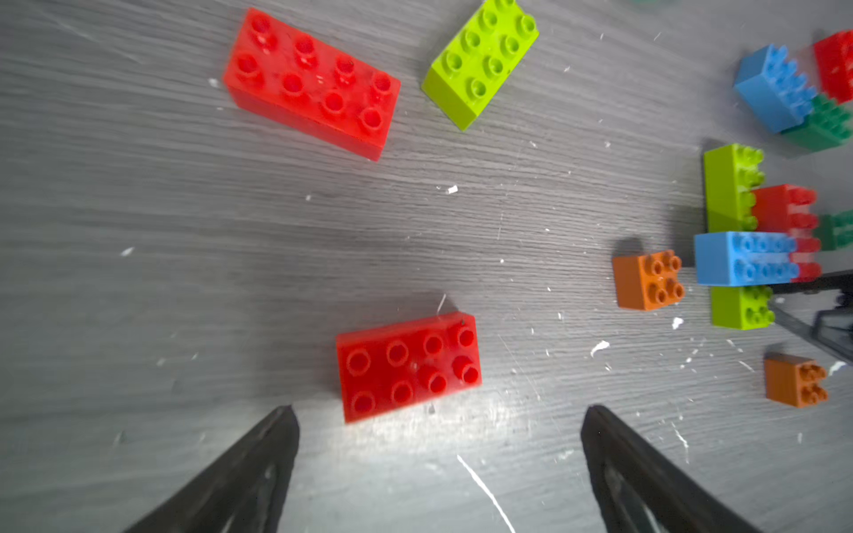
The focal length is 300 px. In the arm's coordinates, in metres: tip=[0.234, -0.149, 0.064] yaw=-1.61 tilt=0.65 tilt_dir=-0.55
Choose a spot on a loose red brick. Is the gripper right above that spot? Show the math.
Loose red brick: at (409, 366)
Spot straight below the gripper: (409, 392)
Error right in the image ~ 0.001 m
Error up in the image ~ 0.010 m
Image right, in the arm's axes = (cos(yaw), sin(yaw)) = (cos(-1.61), sin(-1.61)) = (-0.039, -0.999)
Image up, in the arm's axes = (-sin(yaw), cos(yaw)) = (0.999, -0.039)
Move = error right * image right + error up * image up = 0.001 * (-0.039, -0.999) + 0.010 * (0.999, -0.039) = (0.010, -0.001) m
Goal = tip + move = (0.234, -0.149) + (0.010, -0.001) = (0.244, -0.150) m
Distance to move = sqrt(0.010**2 + (-0.001)**2) = 0.010 m
Lined up (within 0.02 m)? 0.010 < 0.02, so yes
